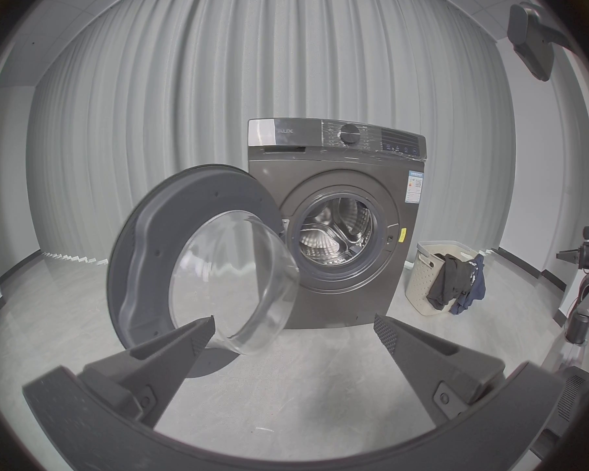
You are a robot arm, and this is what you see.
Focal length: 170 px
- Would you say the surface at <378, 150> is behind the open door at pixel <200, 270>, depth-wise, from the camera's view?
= yes
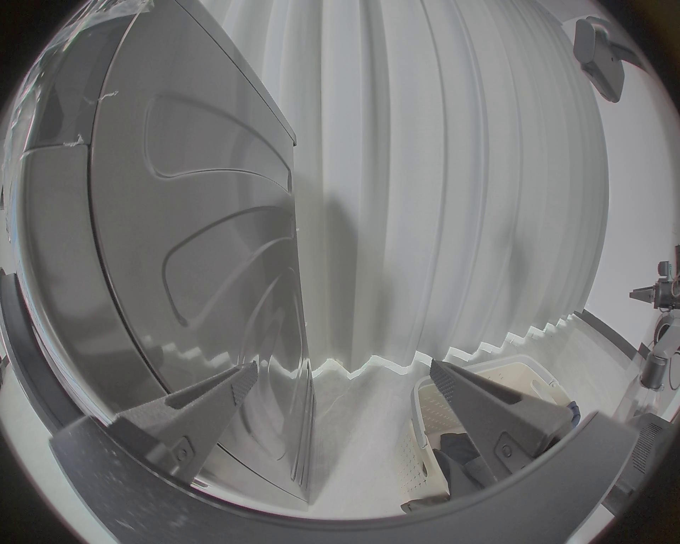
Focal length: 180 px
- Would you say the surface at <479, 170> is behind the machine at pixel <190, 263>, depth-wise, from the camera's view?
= yes
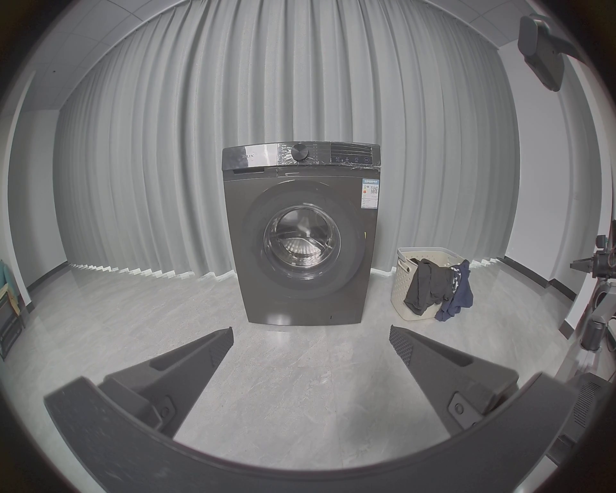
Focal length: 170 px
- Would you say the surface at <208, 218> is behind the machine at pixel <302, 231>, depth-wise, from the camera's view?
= yes
